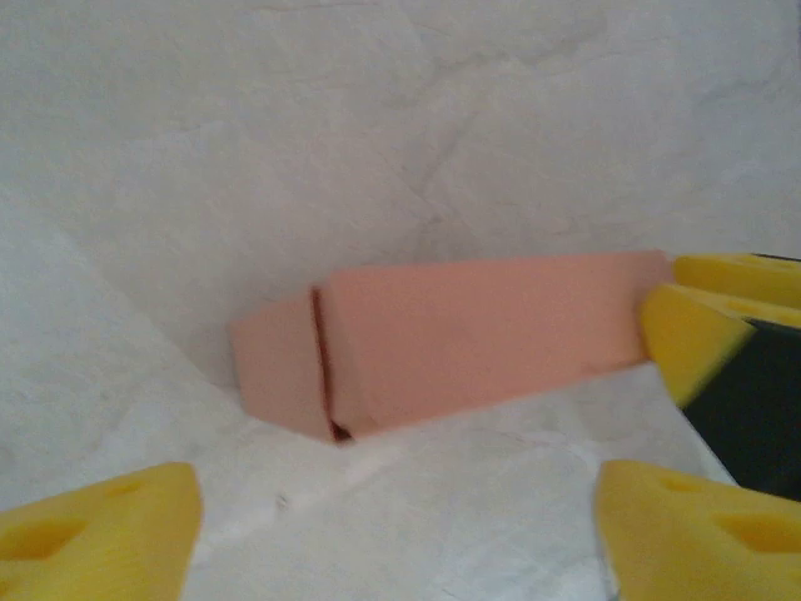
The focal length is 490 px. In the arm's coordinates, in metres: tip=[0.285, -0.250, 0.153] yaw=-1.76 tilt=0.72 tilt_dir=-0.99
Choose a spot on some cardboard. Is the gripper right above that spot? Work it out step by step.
Cardboard: at (384, 347)
Going straight down, the gripper lands at: (294, 432)
Error right in the picture ≈ 0.015 m
Error up in the picture ≈ 0.025 m
Picture right, in the arm's axes = (cos(yaw), sin(yaw)) = (cos(-1.76), sin(-1.76)) = (-0.188, -0.982)
Picture up, in the arm's axes = (-sin(yaw), cos(yaw)) = (0.982, -0.188)
Move = error right * picture right + error up * picture up = 0.015 * (-0.188, -0.982) + 0.025 * (0.982, -0.188) = (0.022, -0.019) m
Goal = tip + move = (0.285, -0.250) + (0.022, -0.019) = (0.307, -0.269) m
Distance to move = sqrt(0.022^2 + (-0.019)^2) = 0.029 m
Lined up (within 0.02 m)? 0.029 >= 0.02, so no
